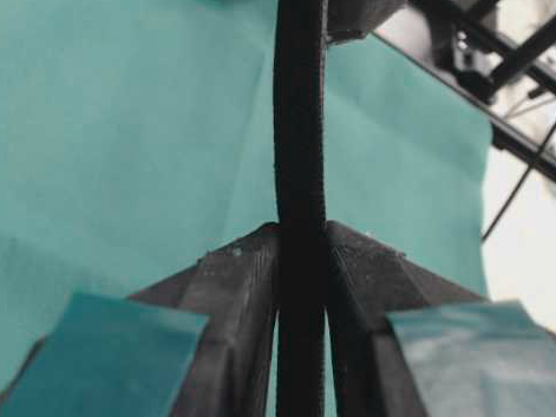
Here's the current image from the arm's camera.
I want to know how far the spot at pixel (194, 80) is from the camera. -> 49.9 centimeters
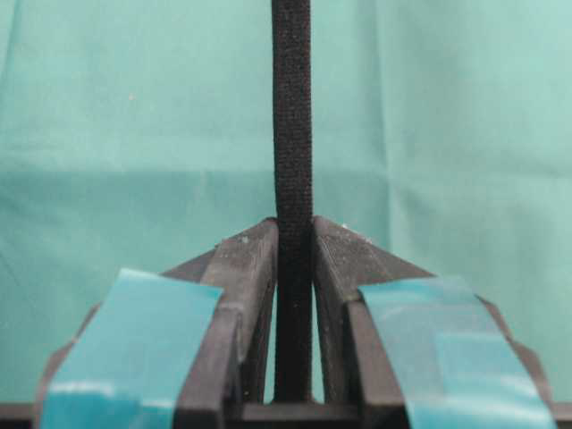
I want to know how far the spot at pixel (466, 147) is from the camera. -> 32.7 centimeters
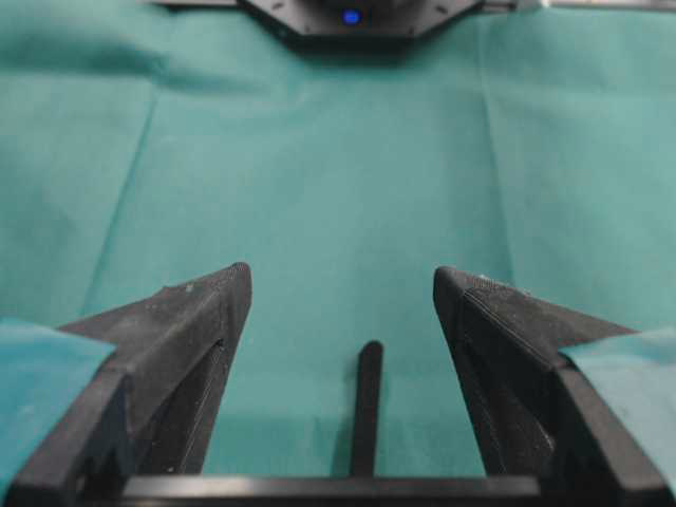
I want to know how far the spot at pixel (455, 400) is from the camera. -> 30.5 centimeters
